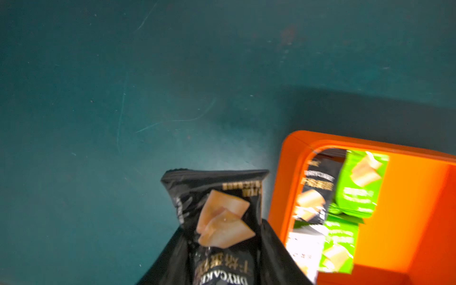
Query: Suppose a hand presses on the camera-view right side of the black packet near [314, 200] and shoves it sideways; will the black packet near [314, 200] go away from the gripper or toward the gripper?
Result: Toward the gripper.
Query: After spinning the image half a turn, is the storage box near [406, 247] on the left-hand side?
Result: Yes.
